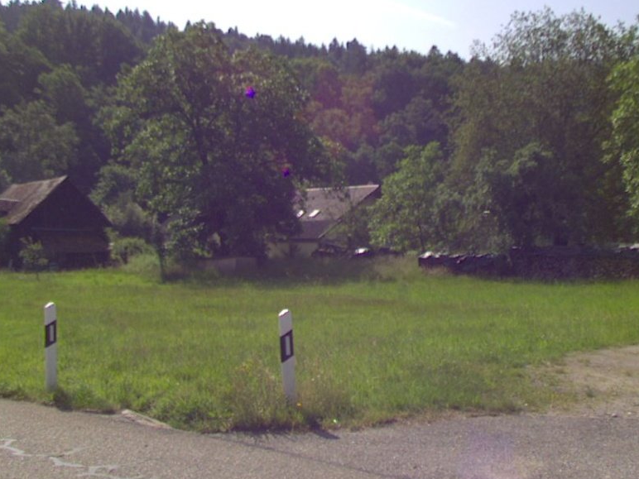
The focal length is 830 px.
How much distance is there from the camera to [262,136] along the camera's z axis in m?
52.3

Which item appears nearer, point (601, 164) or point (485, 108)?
point (601, 164)

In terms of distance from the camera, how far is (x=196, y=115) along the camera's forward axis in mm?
51059

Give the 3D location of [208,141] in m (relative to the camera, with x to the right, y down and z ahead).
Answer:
(-7.20, -6.22, 53.75)

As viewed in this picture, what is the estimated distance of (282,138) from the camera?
5165 cm

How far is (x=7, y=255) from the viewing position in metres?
61.5

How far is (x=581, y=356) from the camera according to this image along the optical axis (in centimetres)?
1252

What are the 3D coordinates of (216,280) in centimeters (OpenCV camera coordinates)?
(-596, 230, 4788)

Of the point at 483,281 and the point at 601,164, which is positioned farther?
the point at 601,164

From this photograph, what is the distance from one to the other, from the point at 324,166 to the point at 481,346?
4491 centimetres

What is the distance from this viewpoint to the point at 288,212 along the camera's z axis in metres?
52.7

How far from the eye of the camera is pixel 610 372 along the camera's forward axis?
1081 centimetres

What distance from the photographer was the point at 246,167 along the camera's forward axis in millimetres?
61259

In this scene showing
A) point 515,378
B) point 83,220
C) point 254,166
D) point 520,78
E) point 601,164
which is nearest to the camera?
point 515,378

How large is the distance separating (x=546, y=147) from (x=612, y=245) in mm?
6327

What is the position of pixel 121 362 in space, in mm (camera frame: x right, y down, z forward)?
(-3069, 1858, 12760)

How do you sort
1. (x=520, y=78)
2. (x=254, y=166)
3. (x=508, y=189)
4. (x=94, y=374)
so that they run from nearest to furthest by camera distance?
(x=94, y=374) < (x=508, y=189) < (x=520, y=78) < (x=254, y=166)

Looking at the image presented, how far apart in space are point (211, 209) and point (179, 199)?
8239 mm

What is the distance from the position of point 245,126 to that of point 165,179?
40.6 ft

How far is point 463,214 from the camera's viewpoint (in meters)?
42.1

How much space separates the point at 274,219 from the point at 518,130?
17.4 m

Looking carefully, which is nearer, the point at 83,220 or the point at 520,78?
the point at 520,78

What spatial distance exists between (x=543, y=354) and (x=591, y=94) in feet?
126
